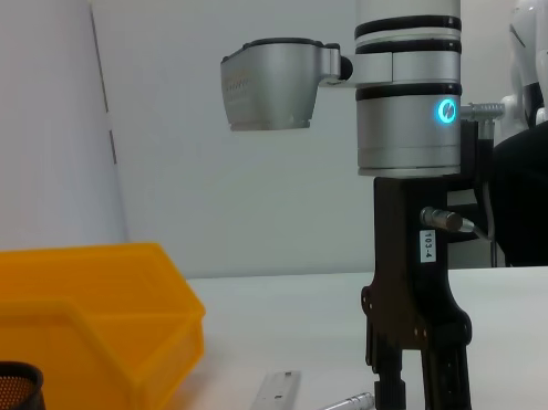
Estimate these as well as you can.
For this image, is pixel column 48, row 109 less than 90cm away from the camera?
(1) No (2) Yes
(2) Yes
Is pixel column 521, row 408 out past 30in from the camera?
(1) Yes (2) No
(2) No
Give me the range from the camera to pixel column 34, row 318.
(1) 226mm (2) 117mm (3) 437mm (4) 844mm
(3) 437mm
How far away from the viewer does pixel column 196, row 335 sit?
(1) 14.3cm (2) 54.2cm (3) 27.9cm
(2) 54.2cm
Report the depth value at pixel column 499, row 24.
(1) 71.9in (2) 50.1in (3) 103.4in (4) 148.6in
(3) 103.4in
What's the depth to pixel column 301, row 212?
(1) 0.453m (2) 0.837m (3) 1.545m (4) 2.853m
(2) 0.837m
